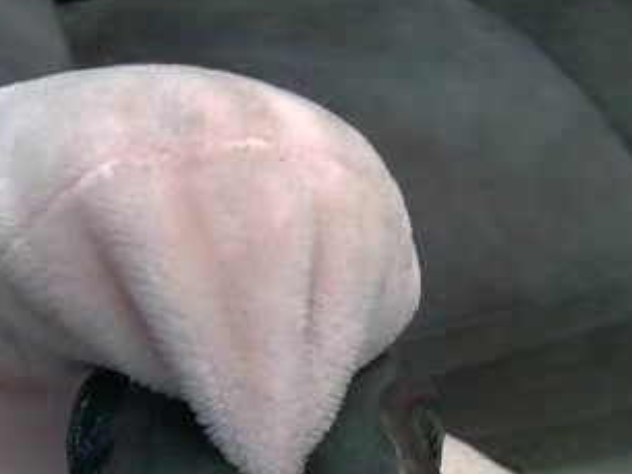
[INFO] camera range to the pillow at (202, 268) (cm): 6.9
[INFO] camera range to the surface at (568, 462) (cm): 92.8
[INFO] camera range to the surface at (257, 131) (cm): 8.0
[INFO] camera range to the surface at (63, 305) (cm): 7.2
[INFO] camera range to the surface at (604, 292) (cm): 70.3
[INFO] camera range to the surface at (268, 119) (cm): 8.2
